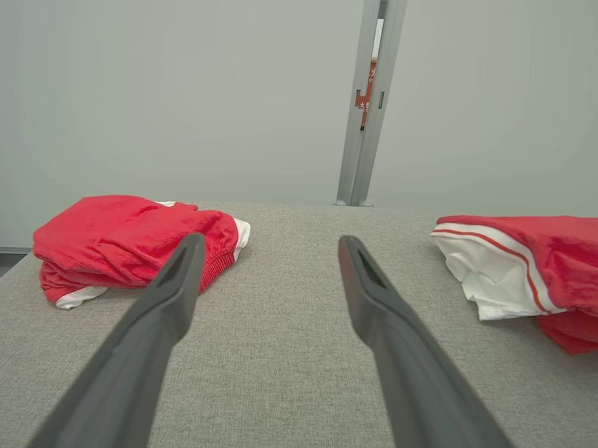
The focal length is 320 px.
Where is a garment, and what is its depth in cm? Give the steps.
Location: (106, 244)
Opposite edges: (38, 258), (249, 231)
Span in the image = sqrt((249 - 38)**2 + (258 - 231)**2) = 213 px
Physical span ~ 19.2 cm
Distance from the camera = focal length * physical span / span in the image = 320 * 19.2 / 213 = 28.8 cm
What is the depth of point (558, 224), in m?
0.26
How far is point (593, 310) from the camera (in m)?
0.20
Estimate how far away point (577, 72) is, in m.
0.66
